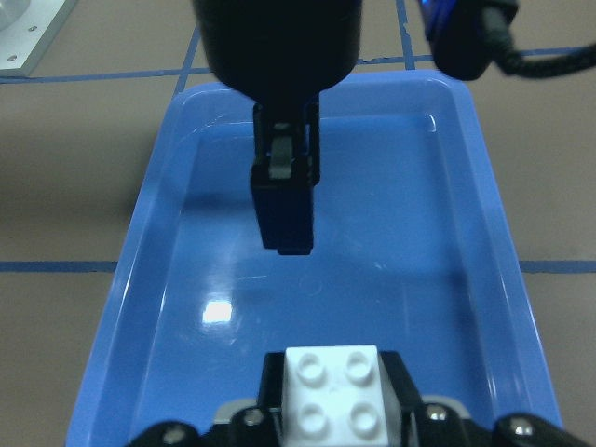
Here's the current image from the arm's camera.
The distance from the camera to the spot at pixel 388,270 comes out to 30.9 centimeters.
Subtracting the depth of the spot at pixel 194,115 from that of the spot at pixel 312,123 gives -20.7 centimeters.
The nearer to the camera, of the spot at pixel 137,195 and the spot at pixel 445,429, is the spot at pixel 445,429.
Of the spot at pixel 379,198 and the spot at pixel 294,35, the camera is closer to the spot at pixel 294,35.
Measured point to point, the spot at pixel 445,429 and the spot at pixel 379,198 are 25.1 centimeters apart.
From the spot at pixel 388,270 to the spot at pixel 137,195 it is 22.4 centimeters.
